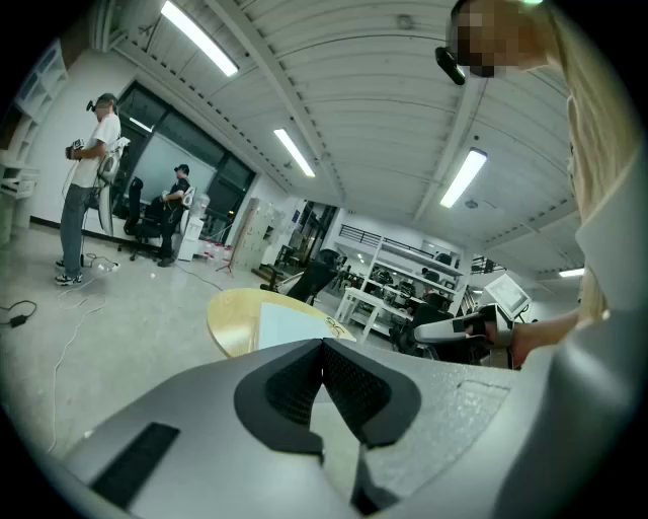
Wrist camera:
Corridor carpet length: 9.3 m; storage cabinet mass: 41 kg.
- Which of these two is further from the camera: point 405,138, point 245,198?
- Point 245,198.
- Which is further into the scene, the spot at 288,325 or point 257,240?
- Point 257,240.
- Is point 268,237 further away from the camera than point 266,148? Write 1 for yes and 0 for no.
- 1
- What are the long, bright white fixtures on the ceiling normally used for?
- Lighting the room
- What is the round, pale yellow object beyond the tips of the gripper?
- A round table
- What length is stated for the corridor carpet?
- 9.3 m
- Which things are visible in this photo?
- The photo shows a gripper, several people, a yellow table, chairs, shelves, ceiling lights, windows and cables on the floor.
